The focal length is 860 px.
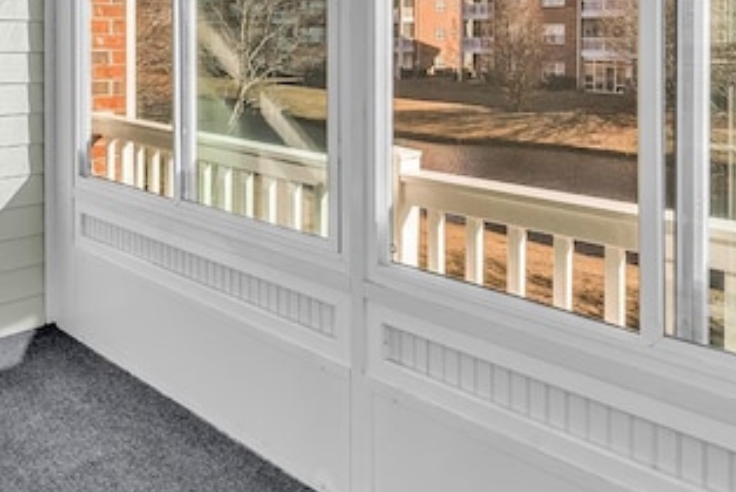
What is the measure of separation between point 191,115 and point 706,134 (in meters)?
1.92

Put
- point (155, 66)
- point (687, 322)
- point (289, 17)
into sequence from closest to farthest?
point (687, 322), point (289, 17), point (155, 66)

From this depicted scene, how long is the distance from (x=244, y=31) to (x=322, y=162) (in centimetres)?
62

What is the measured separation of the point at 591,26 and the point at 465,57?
36cm

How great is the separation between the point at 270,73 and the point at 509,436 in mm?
1420

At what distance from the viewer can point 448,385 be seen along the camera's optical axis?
7.72 ft

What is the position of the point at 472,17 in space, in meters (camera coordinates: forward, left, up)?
(2.26, -0.26, 0.59)

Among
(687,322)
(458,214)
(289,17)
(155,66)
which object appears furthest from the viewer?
(155,66)

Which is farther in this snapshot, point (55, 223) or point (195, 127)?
point (55, 223)

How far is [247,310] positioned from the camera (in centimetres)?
297

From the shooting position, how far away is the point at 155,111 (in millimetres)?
3392

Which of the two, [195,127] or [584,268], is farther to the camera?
[195,127]

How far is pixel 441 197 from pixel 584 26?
60cm

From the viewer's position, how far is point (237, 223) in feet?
9.75

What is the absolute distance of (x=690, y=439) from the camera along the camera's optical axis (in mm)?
1916

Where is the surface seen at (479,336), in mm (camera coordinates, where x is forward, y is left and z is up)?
(2266, -272, -225)

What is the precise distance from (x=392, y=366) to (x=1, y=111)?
226 centimetres

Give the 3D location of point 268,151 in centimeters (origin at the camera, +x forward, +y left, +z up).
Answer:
(294, 34, 33)

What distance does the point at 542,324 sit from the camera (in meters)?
2.14

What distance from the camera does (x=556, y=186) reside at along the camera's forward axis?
2.19 m

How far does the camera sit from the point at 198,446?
3.02 m

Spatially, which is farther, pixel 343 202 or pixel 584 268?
pixel 343 202

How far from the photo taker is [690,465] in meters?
1.92
